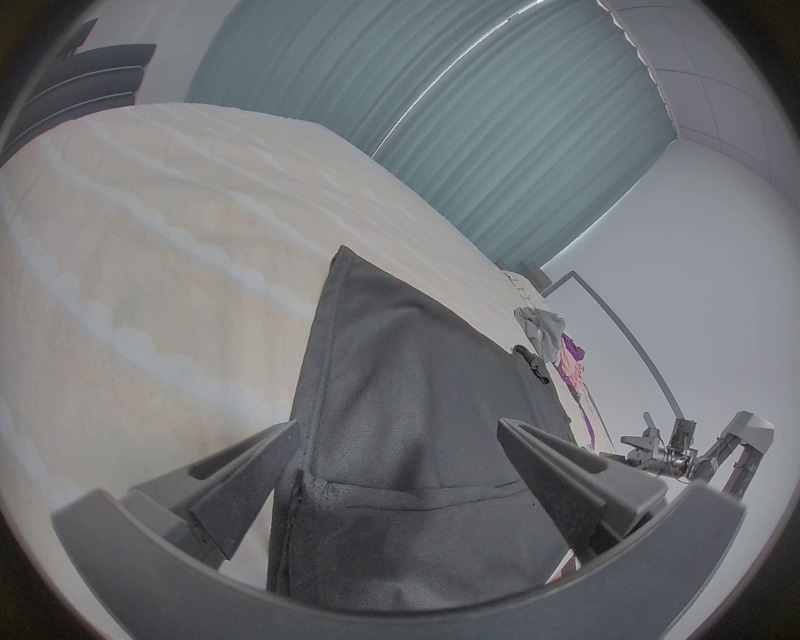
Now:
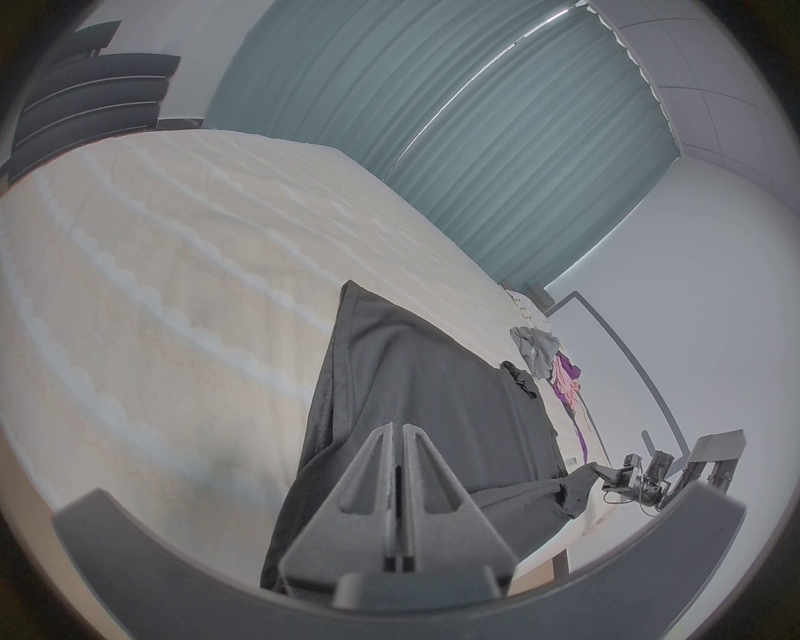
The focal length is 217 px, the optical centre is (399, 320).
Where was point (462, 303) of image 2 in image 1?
[467, 282]
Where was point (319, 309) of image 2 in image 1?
[300, 289]
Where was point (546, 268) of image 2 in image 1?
[542, 247]
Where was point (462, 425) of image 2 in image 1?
[488, 427]
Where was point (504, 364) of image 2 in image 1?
[516, 348]
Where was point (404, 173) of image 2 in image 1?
[394, 151]
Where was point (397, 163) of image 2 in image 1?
[387, 140]
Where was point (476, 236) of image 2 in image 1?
[472, 216]
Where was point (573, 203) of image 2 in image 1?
[569, 182]
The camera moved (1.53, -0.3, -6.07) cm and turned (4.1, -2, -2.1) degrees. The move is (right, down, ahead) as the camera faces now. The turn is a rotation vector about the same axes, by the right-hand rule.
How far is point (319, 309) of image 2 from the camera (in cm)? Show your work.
In image 1: (300, 289)
Lens distortion: small
Corrected for the turn = (300, 289) rotated by (-4.1, 2, 2.1) degrees = (311, 302)
Shift in x = 311 - 319 = -8 px, too small to triangulate
Depth by eye ≈ 21.7 cm
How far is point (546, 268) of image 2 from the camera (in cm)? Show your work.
In image 1: (542, 247)
Lens distortion: too large to triangulate
Depth by eye ≈ 173.9 cm
